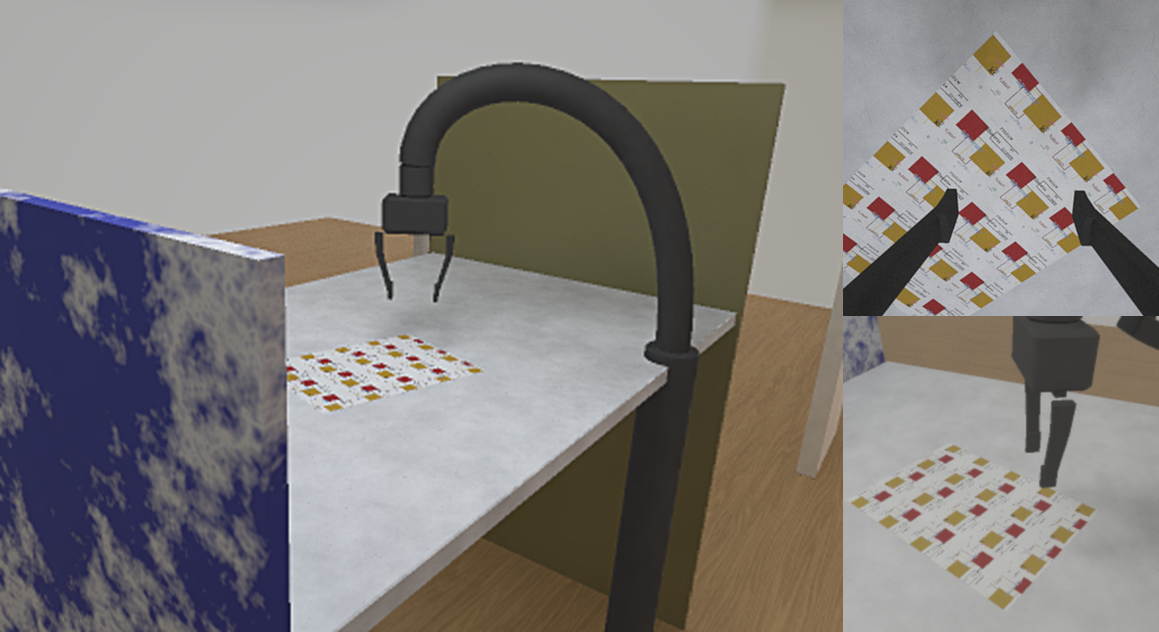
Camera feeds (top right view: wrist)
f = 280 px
Laterally, the sheet of paper lies away from the gripper tips by 1.9 cm left.
Projected onto the approach axis, the distance from the fingertips to the sheet of paper comes to 9.4 cm.
